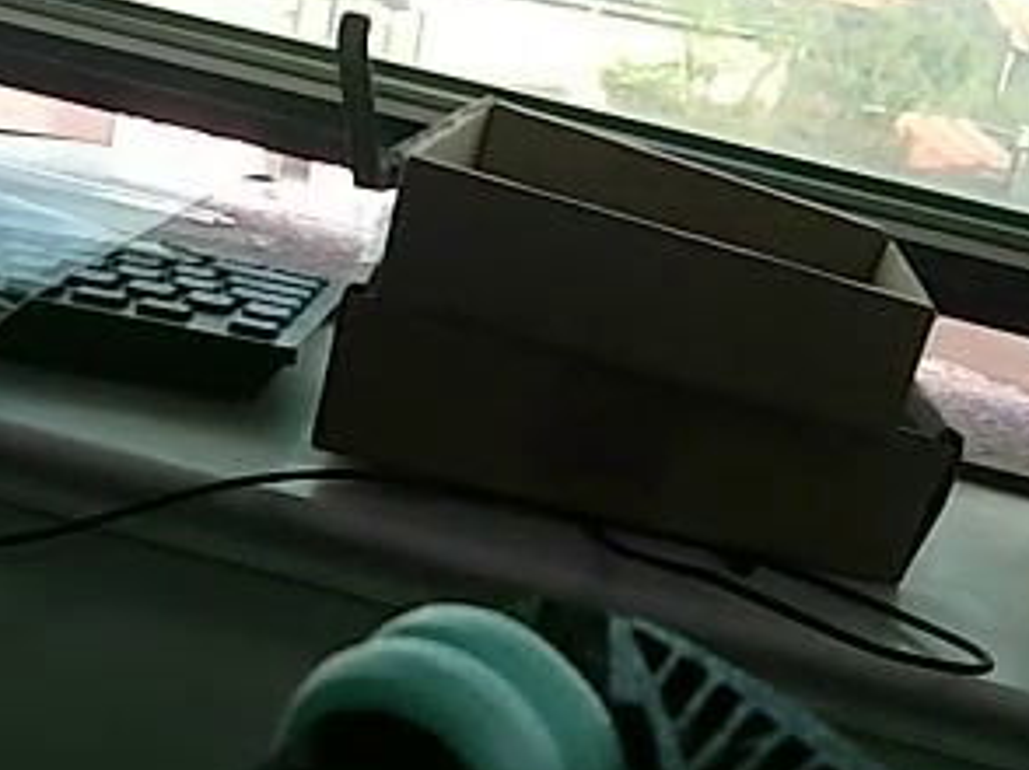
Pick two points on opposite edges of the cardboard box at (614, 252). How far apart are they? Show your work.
Actual span ≈ 15.9 cm
Opposite edges: (400, 190), (921, 341)
Span in pixels = √((921 - 400)² + (341 - 190)²) = 542 px
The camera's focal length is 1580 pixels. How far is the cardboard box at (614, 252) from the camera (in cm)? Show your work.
Depth = focal length · actual span / span in pixels = 1580 · 15.9 / 542 = 46.4 cm
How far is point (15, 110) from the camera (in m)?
0.943
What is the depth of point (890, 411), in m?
0.485
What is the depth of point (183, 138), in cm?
94.4
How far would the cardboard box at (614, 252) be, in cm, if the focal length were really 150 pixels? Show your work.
Depth = focal length · actual span / span in pixels = 150 · 15.9 / 542 = 4.4 cm
